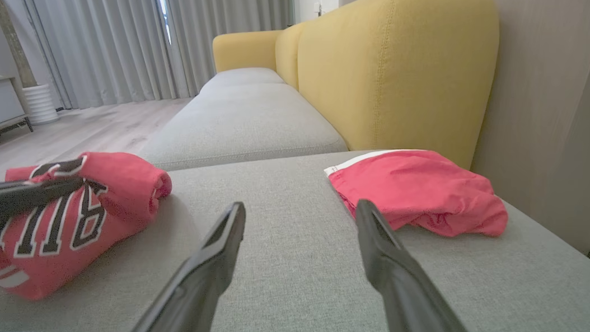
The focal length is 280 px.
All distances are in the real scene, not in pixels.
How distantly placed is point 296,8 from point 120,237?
3.49m

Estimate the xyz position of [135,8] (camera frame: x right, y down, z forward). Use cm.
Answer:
(-179.3, -177.1, 317.5)

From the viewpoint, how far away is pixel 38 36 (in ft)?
10.13

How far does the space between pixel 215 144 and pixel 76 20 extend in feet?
12.06

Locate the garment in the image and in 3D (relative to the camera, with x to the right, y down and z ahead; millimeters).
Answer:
(67,221), at (-181, 44, 213)

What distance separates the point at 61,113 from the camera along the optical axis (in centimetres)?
317.5

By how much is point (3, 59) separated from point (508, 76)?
393.9cm

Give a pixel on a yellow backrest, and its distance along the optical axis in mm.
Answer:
(397, 64), 600 mm

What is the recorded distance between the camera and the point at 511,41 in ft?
2.02

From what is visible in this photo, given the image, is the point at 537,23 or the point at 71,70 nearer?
the point at 537,23

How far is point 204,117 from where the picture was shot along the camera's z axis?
86.9cm

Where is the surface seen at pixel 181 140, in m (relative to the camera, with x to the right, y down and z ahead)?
(-0.290, -0.064, 0.712)

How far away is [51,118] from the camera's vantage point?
2783mm

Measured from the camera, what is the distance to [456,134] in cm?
67.7

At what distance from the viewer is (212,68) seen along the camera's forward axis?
3514 millimetres

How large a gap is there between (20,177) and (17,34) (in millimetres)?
3538

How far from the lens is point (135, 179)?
0.858 ft

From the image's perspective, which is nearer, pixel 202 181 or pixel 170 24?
pixel 202 181

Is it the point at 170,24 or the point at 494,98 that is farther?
the point at 170,24
